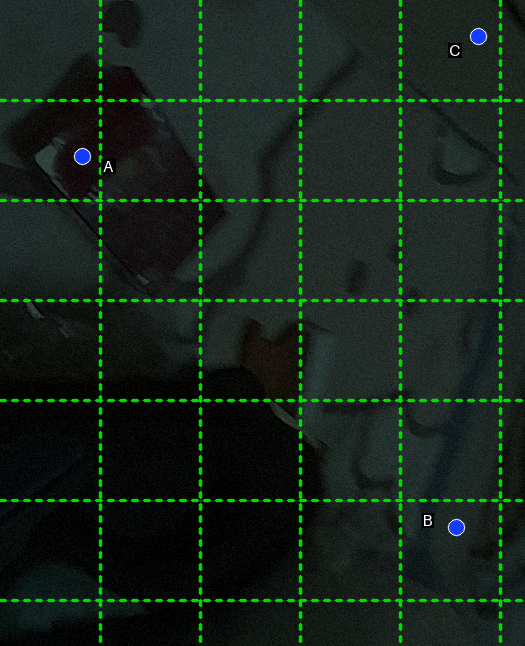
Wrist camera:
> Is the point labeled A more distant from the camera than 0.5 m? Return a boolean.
false
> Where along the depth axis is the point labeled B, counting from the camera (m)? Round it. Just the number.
0.67
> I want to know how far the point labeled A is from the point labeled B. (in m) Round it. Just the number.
0.66
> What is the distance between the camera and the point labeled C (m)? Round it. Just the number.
0.46
